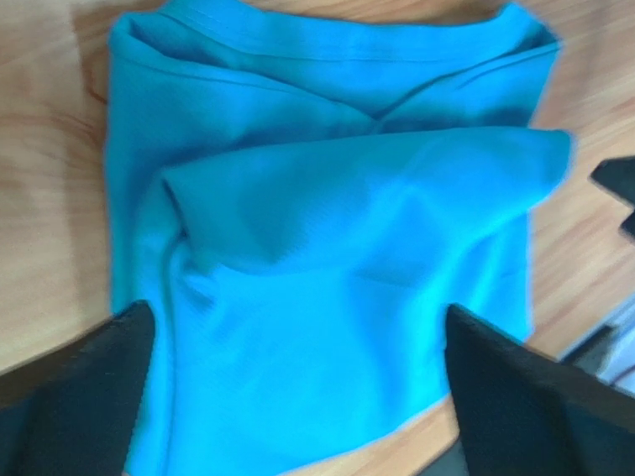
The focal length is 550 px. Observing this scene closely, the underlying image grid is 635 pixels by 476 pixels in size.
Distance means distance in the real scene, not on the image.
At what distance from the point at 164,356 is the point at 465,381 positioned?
11.1 cm

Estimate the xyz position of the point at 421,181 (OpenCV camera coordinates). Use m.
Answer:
(0.038, -0.020, 0.200)

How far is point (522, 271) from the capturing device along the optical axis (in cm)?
31.3

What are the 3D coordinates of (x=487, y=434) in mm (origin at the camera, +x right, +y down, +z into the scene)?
(35, 40, 112)

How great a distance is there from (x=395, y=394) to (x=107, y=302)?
0.505 ft

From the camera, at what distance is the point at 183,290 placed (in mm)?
184

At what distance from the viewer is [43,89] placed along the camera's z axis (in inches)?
5.95

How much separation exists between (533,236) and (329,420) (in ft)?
0.696

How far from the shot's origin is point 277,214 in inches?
6.72

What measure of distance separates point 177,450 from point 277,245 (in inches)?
4.11

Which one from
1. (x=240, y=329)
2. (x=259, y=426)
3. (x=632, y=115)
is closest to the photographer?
(x=240, y=329)

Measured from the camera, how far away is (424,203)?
20.4 centimetres

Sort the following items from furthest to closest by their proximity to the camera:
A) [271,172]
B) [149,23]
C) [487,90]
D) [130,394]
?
[487,90]
[271,172]
[149,23]
[130,394]

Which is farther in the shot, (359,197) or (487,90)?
(487,90)

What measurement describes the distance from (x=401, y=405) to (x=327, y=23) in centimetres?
19.1

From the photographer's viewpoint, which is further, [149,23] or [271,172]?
[271,172]

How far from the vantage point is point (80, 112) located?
0.160 meters

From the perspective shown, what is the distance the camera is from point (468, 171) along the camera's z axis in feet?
0.703

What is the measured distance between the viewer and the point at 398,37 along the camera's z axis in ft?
0.708

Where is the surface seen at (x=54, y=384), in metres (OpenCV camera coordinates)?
(-0.043, 0.024, 0.087)

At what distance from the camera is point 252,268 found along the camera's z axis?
0.569 ft

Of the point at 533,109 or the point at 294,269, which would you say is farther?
the point at 533,109

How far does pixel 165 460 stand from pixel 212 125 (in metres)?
0.137
